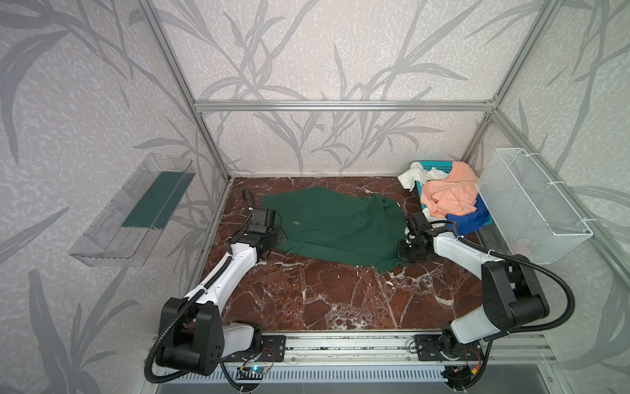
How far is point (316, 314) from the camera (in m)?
0.821
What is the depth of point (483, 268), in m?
0.477
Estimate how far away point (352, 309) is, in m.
0.829
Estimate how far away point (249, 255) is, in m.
0.571
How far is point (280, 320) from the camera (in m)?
0.809
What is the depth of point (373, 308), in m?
0.831
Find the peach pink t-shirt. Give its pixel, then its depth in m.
(455, 194), 1.035 m
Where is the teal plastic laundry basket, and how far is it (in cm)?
(446, 167), 117.3 cm
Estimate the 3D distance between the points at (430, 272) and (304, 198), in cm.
60.6
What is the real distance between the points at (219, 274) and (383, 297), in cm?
58.5
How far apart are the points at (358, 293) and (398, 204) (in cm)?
43.8
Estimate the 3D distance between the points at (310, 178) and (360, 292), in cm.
61.3
